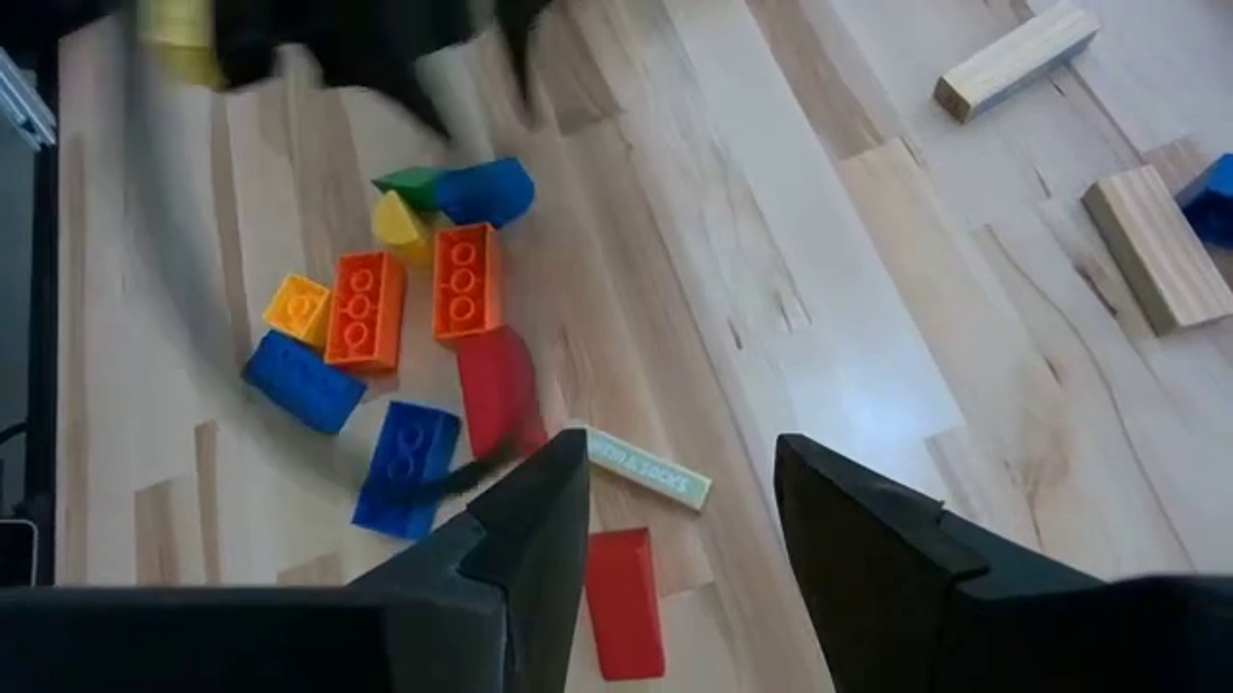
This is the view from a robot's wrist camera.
Measured end to end, the blue brick at (x=314, y=391) is approximately 6.4 centimetres.
By my estimate, the blue brick at (x=314, y=391) is 33.3 centimetres from the camera.
The breadth of the blue brick at (x=314, y=391) is about 3.2 centimetres.
